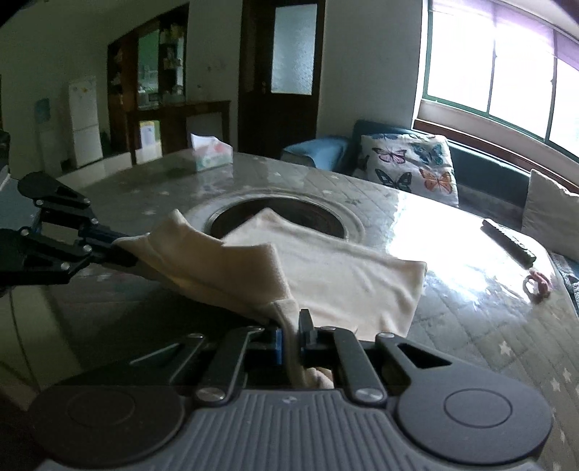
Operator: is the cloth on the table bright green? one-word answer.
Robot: no
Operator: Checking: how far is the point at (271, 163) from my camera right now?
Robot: Approx. 29.7 inches.
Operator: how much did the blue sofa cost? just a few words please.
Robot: can't tell from the photo
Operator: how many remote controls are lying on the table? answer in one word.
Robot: one
